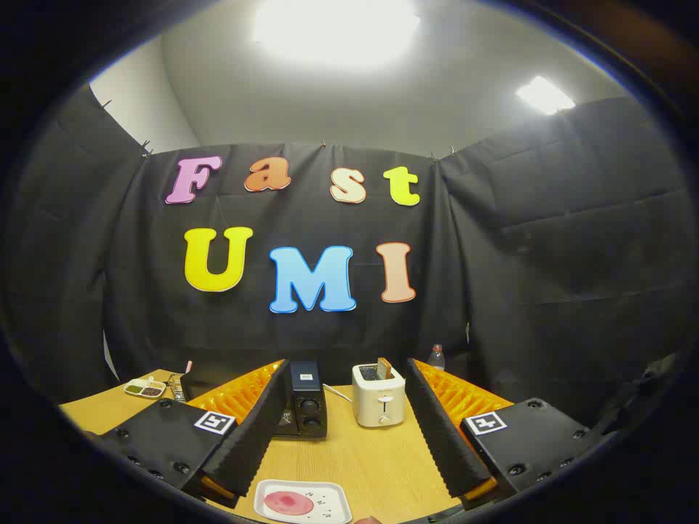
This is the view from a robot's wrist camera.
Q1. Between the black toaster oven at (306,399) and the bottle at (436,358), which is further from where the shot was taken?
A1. the bottle

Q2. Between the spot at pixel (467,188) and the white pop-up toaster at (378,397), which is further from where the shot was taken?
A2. the spot at pixel (467,188)

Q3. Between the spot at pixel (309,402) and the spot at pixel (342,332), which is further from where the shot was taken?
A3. the spot at pixel (342,332)

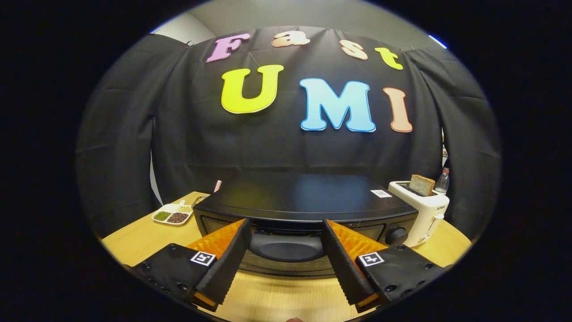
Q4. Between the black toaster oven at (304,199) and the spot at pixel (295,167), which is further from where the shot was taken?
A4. the spot at pixel (295,167)

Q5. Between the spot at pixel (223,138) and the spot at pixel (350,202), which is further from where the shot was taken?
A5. the spot at pixel (223,138)

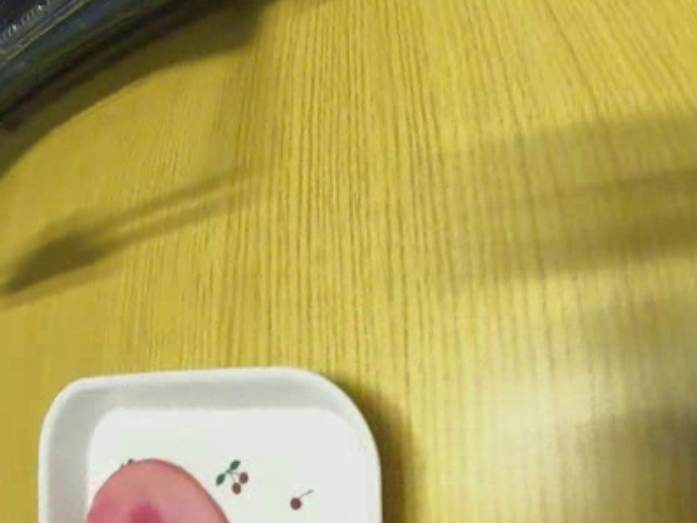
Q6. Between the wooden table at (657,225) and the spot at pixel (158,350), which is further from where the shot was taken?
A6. the spot at pixel (158,350)

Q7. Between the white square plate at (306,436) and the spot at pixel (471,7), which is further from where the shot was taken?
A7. the spot at pixel (471,7)

